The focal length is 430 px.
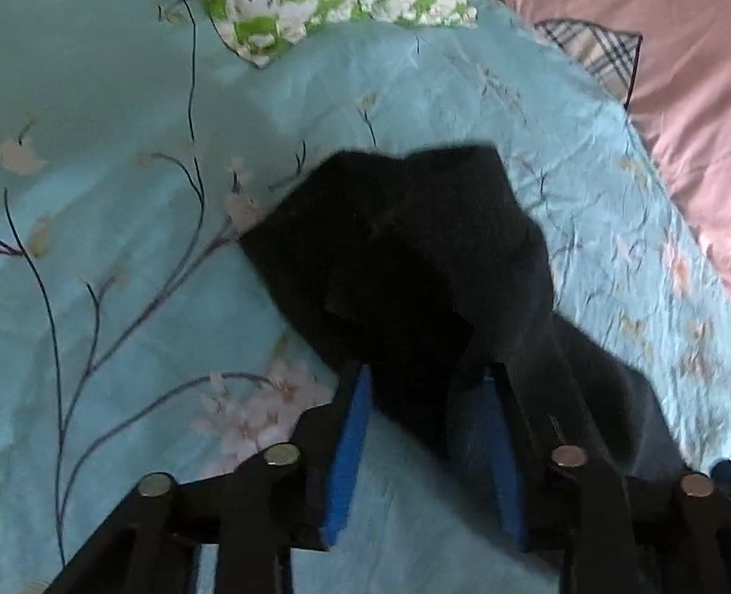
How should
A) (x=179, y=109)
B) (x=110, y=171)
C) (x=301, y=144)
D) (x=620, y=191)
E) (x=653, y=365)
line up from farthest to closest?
(x=620, y=191), (x=653, y=365), (x=301, y=144), (x=179, y=109), (x=110, y=171)

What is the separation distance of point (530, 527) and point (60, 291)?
0.176 meters

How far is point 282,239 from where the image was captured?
0.208 metres

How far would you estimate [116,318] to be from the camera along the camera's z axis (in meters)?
0.156

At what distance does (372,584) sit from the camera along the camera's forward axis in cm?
16.0

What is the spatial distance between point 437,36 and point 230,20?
26.4 cm

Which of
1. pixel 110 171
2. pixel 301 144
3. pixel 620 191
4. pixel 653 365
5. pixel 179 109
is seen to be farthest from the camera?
pixel 620 191

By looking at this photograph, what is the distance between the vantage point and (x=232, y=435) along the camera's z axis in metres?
0.165

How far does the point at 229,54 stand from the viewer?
25.0 cm

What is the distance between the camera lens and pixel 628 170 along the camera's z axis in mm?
518

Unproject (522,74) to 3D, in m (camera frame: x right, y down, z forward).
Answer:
(0.195, -0.283, 0.474)

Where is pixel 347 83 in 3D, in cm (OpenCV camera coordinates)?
(-1.8, -16.2, 30.3)

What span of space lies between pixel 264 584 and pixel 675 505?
0.073m

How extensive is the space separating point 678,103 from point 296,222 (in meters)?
0.601

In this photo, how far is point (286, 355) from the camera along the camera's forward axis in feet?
0.635

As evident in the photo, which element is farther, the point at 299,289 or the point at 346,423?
the point at 299,289

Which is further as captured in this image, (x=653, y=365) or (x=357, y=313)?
(x=653, y=365)

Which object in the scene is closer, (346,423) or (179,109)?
(346,423)

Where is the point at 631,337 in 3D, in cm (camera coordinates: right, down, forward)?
(25.8, 4.5, 36.6)

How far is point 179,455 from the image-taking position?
0.149 m

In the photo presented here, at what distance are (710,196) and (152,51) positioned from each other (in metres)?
0.779

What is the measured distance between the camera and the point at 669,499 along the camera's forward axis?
6.3 centimetres

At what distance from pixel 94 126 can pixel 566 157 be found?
0.482m
